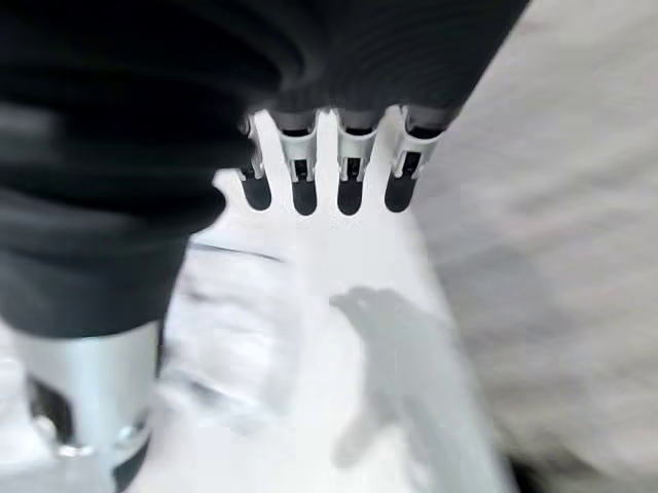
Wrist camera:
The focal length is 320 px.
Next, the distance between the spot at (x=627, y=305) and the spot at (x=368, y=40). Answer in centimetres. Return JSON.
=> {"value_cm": 46.7}
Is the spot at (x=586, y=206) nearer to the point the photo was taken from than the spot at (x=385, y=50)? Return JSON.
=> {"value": false}
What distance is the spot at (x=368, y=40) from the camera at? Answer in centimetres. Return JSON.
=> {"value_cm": 6.3}
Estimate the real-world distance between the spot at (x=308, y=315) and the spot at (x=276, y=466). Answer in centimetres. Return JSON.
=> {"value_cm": 14.3}
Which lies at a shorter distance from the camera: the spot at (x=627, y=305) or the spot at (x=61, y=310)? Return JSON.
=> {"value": "spot at (x=61, y=310)"}
